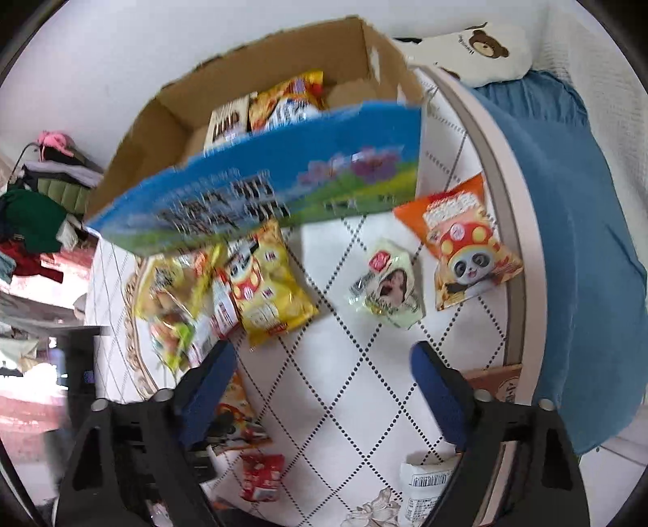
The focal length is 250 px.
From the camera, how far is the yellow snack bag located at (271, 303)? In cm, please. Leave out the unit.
20.5
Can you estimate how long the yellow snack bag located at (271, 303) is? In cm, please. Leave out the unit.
9.1
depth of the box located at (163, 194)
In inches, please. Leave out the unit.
6.0
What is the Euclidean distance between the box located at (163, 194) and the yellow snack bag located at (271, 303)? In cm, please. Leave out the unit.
12.4
